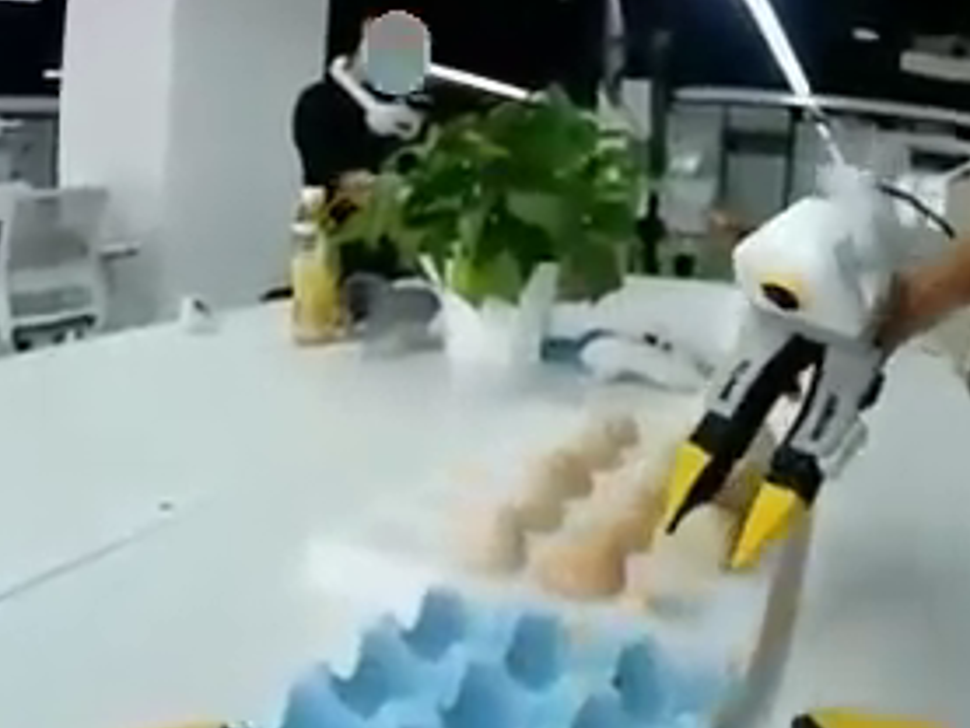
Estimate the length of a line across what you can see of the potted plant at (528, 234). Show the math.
Actual size ≈ 27.7 cm
Opposite edges: (436, 127), (585, 299)
Apparent size = √((585 - 436)² + (299 - 127)²) = 228 px
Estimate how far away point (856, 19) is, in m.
4.407
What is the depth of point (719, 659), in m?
0.291
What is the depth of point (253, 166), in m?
3.317
